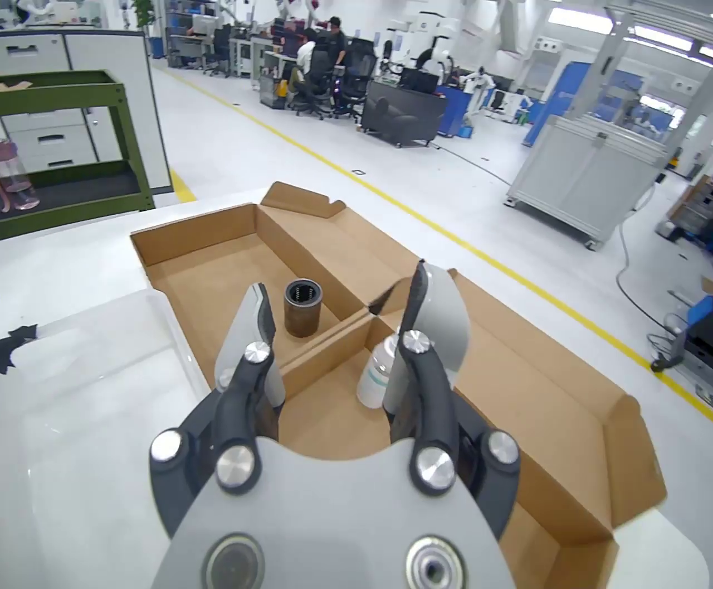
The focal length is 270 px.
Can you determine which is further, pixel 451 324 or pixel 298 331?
pixel 298 331

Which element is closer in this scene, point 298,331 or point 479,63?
point 298,331

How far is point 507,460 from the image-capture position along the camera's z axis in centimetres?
6.5

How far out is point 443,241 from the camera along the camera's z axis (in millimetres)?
1922

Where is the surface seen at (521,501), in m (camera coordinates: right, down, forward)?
(0.196, 0.239, 0.274)

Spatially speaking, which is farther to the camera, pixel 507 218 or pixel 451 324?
pixel 507 218

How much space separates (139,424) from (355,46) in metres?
5.38

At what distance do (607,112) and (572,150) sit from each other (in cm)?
52.0

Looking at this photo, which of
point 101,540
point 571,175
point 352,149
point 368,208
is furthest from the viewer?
point 352,149

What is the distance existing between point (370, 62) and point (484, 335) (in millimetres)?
5156

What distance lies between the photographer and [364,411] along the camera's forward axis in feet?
1.08

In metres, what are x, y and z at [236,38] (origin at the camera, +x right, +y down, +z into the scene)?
(-2.029, -4.654, 4.713)

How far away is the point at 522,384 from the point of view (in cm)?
36.8

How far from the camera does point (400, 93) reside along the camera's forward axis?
11.106 ft

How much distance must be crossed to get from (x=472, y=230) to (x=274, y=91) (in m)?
3.97

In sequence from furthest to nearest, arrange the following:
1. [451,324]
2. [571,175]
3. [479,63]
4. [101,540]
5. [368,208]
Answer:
[479,63]
[571,175]
[368,208]
[101,540]
[451,324]

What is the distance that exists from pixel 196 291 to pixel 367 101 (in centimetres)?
432.2

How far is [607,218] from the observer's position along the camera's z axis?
2.20 meters

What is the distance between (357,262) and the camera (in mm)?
474

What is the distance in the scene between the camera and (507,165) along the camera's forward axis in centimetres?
426.3

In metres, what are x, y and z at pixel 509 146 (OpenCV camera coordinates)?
(3.618, -3.059, 5.588)

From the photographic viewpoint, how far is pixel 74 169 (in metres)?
0.93

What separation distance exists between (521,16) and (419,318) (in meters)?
8.41
